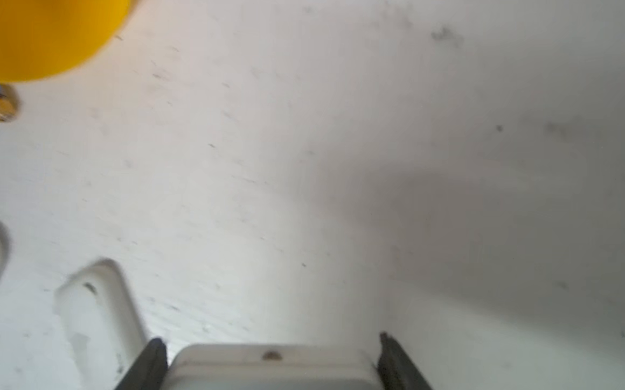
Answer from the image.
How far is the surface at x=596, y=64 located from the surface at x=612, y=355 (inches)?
3.8
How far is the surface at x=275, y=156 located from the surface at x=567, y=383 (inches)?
5.1
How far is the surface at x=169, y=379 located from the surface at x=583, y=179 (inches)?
5.8
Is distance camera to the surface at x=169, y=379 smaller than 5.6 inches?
Yes
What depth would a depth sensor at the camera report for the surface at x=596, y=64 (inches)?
5.5
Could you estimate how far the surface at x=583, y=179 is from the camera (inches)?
5.6
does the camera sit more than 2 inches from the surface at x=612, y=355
Yes
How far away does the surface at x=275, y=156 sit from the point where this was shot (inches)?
6.2
